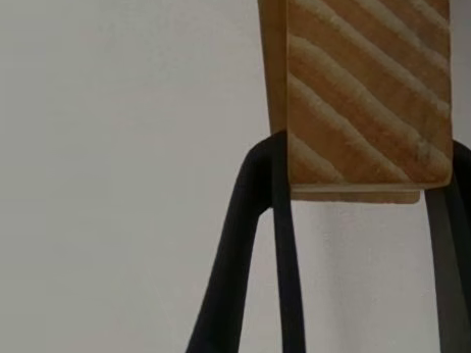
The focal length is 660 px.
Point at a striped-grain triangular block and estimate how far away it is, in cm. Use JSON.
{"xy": [367, 72], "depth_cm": 9.4}
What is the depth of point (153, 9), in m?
0.161
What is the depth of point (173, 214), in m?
0.200
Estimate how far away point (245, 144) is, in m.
0.181
